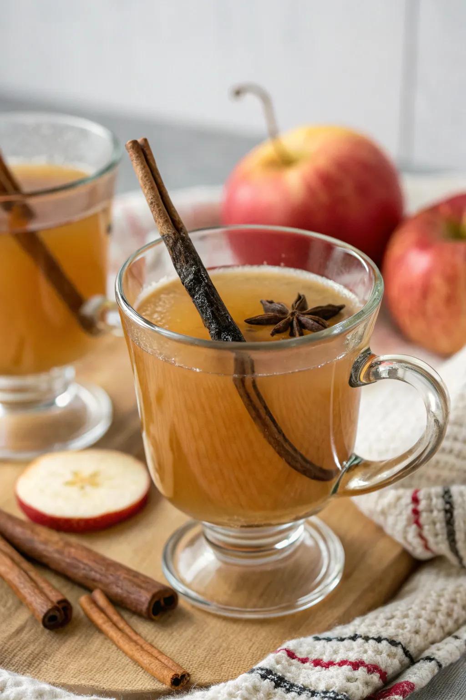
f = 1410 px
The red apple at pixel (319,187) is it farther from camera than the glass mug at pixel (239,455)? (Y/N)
Y
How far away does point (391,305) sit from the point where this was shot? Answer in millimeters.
631 mm
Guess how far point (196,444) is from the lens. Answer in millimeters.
439 mm
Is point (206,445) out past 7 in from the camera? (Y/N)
Y
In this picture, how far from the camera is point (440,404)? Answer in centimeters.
43.8 cm
